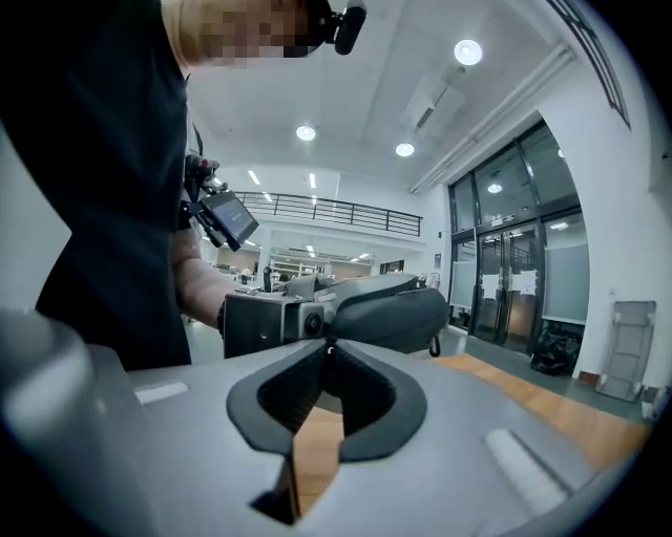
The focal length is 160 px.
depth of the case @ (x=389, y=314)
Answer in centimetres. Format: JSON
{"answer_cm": 12.3}

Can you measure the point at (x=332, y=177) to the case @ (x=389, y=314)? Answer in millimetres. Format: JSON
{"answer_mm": 5177}

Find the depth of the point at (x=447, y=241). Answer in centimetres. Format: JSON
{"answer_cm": 364.3}

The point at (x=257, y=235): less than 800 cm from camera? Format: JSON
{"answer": true}

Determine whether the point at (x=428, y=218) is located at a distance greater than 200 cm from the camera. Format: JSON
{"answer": true}

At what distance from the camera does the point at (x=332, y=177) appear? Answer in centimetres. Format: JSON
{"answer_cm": 453.5}

